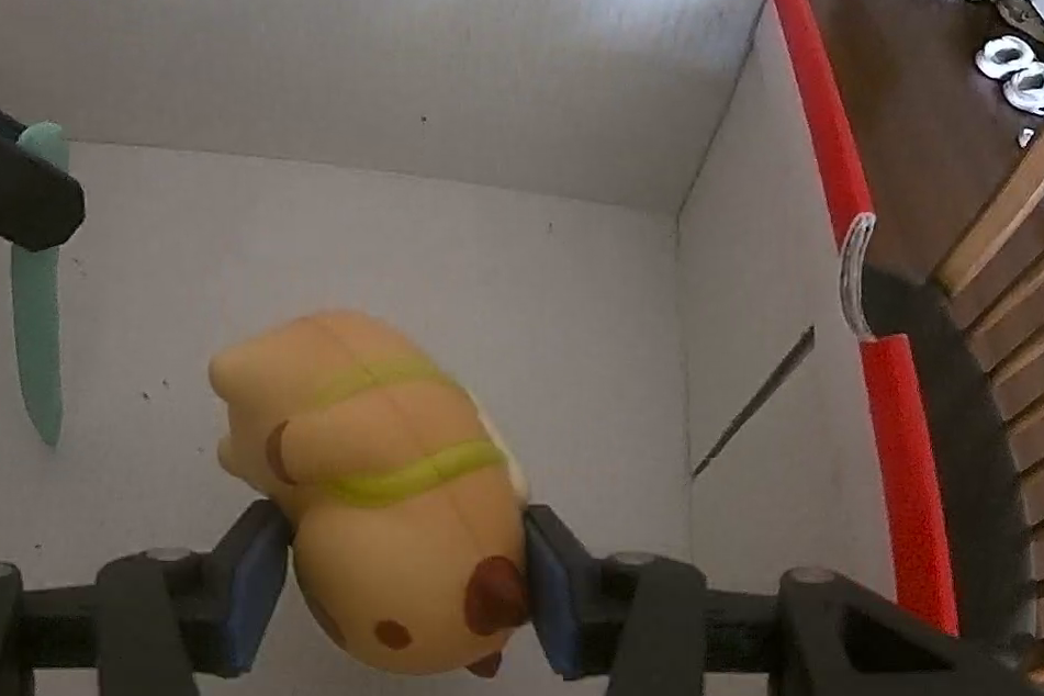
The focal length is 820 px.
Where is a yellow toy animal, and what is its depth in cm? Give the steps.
Position in the image: (401, 493)
Edges: (295, 551), (492, 430)
Size in the image = √((492 − 295)² + (551 − 430)²) = 231 px
Actual size ≈ 3.9 cm
Distance = focal length × actual size / size in the image = 820 × 3.9 / 231 = 13.8 cm
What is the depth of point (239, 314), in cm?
24.7
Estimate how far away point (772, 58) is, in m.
0.191
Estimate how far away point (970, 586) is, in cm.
51.5
